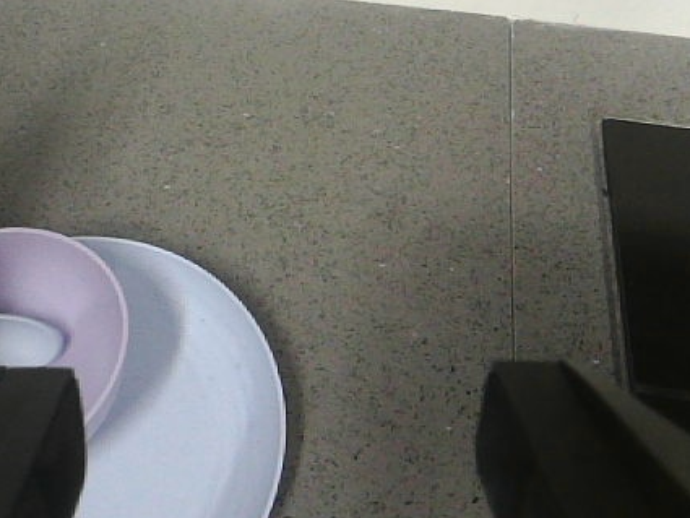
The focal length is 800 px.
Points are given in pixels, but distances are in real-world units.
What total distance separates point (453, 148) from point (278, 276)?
15.6 centimetres

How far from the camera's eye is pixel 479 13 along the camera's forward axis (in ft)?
2.04

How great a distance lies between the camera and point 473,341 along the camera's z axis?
17.84 inches

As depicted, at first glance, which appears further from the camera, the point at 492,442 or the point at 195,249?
the point at 195,249

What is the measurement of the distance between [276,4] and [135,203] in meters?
0.22

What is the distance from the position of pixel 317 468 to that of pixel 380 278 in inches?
4.70

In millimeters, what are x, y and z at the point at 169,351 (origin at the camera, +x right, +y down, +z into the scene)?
(-92, 49, 422)

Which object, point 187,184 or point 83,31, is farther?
point 83,31

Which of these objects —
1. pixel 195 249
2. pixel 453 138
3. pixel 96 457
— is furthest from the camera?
pixel 453 138

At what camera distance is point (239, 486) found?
38.2 cm

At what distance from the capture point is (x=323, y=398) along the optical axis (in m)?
0.42

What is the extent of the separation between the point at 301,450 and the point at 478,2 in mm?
378

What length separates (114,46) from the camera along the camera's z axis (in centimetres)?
57.7

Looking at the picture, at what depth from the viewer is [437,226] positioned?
498mm

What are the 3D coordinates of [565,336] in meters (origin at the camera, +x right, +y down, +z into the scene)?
(0.121, 0.042, 0.461)

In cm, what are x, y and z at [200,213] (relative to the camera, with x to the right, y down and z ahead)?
(-8.8, -2.8, 49.0)

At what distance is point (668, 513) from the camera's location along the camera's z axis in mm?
86

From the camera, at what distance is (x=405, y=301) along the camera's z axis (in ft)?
1.52

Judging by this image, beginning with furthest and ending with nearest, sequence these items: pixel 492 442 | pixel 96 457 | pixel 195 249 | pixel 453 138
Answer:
pixel 453 138 > pixel 195 249 > pixel 96 457 > pixel 492 442

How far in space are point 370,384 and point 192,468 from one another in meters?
0.10

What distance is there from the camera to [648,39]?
24.24 inches

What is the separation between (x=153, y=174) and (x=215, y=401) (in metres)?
0.17

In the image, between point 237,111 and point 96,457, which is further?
point 237,111
